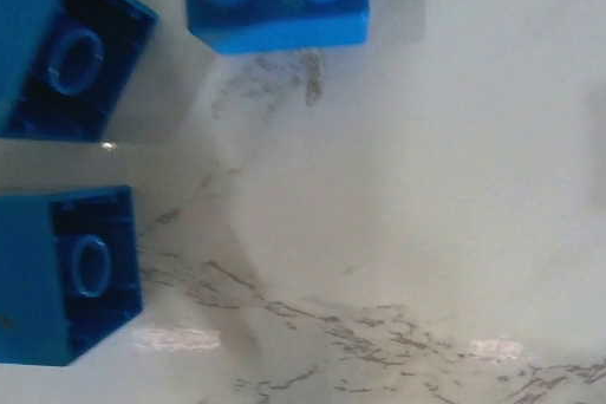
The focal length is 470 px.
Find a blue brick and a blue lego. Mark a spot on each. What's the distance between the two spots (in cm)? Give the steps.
Blue brick: pixel (238, 14), depth ≈ 7.6 cm
Blue lego: pixel (23, 279), depth ≈ 8.2 cm
Offset in the image plane ≈ 5.9 cm
Depth offset = 8.2 - 7.6 = 0.6 cm
Straight-line distance = sqrt(offset in the image plane^2 + depth offset^2) = sqrt(5.9^2 + 0.6^2) = 5.9 cm
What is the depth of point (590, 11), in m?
0.086
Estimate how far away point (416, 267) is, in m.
0.102
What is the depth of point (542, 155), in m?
0.093
